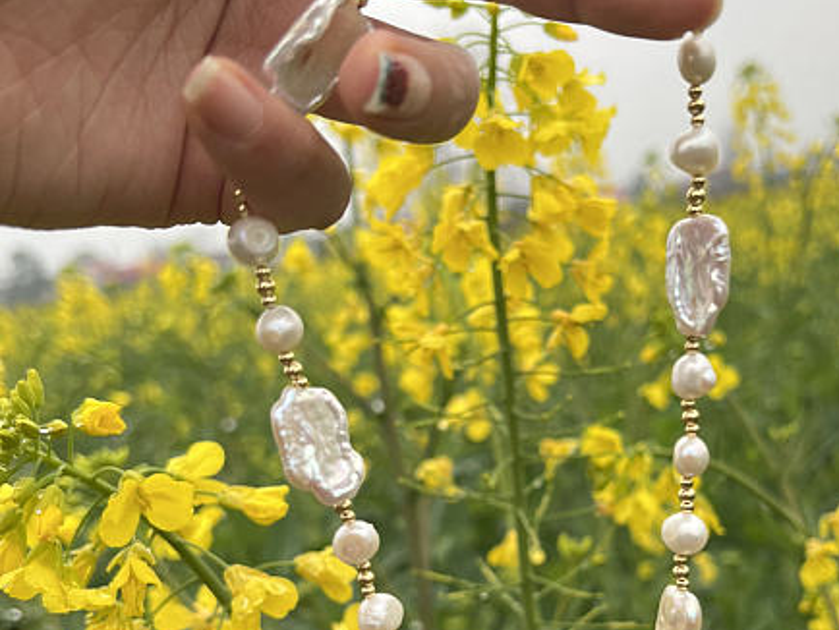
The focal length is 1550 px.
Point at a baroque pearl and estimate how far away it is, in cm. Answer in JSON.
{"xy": [696, 273], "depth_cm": 28.4}
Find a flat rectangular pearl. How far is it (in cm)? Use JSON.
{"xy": [316, 51], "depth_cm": 26.0}
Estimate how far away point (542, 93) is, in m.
0.31
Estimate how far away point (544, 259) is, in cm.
31.6
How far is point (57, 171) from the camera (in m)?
0.30
